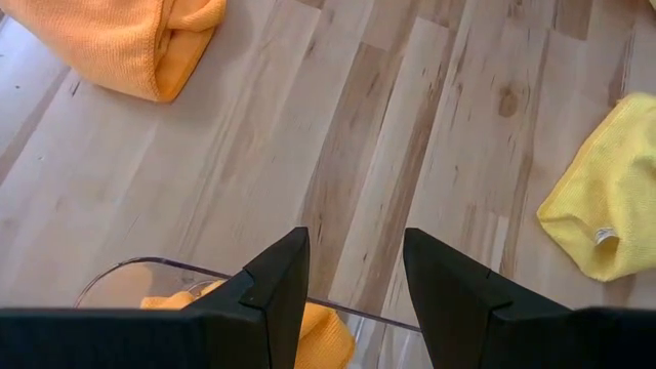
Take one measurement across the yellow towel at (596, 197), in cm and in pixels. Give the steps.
True size ~ 14.1 cm
Opposite edges: (596, 127), (596, 280)
Apparent size = 280 - 127 = 153 px
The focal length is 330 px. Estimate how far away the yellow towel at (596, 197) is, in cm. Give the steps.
Distance = focal length * true size / apparent size = 330 * 14.1 / 153 = 30.4 cm
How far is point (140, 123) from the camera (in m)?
0.275
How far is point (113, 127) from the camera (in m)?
0.272
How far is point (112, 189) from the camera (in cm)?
26.2
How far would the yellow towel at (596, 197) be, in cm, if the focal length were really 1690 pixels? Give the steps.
Distance = focal length * true size / apparent size = 1690 * 14.1 / 153 = 155.7 cm
